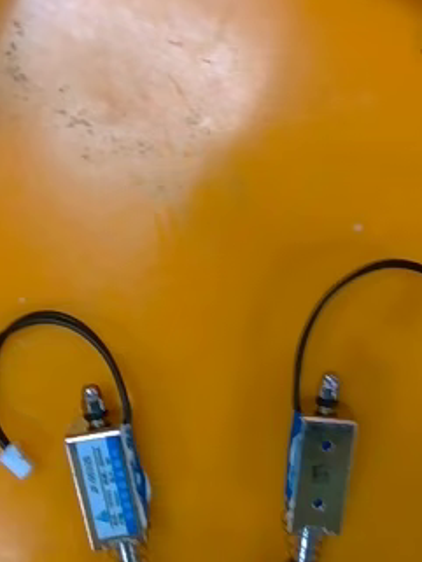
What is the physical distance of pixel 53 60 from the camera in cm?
16.9

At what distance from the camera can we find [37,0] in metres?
0.168

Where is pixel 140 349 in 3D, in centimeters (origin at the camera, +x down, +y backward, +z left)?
(1.7, -17.5, 1.7)

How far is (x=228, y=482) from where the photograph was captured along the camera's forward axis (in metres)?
0.178

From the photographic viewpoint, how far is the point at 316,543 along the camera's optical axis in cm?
17.0

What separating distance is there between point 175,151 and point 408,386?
83mm

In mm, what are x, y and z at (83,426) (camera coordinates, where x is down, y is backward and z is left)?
(37, -173, 32)

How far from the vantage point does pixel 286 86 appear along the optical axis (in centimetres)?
16.8

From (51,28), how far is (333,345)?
0.101 meters

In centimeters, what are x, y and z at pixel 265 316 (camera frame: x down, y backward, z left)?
(0.9, -17.3, -1.4)

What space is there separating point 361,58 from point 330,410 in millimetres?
85

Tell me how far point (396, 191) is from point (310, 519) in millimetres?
84

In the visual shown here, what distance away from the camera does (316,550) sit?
0.560ft

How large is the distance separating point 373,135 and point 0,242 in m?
0.094

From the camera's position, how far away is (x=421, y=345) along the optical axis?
0.567ft

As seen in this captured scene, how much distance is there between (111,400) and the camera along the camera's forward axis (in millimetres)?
176

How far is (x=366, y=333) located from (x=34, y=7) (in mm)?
111

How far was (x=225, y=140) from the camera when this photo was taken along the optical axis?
0.556ft
